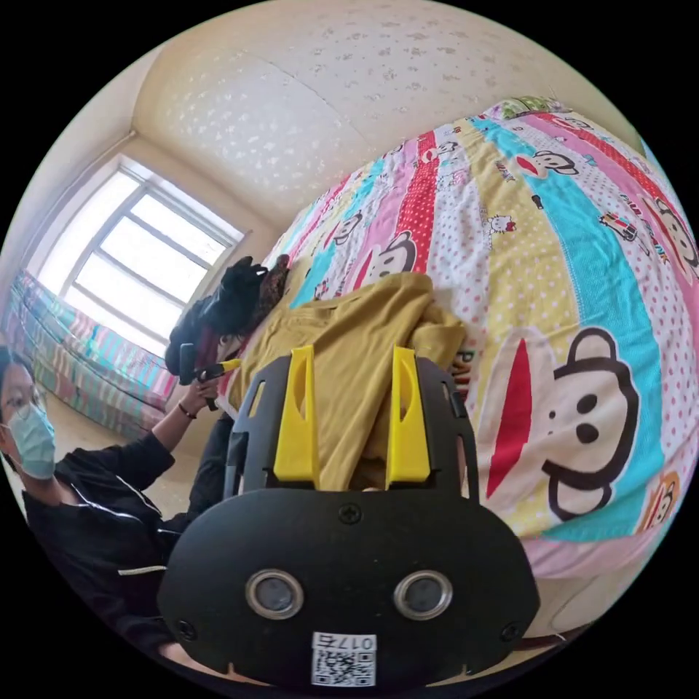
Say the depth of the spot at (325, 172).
1.24 metres
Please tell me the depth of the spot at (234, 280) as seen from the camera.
0.68 metres
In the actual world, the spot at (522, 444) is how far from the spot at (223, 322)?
0.95 metres
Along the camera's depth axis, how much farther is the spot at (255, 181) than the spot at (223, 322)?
0.64 metres
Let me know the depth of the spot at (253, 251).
1.80 metres
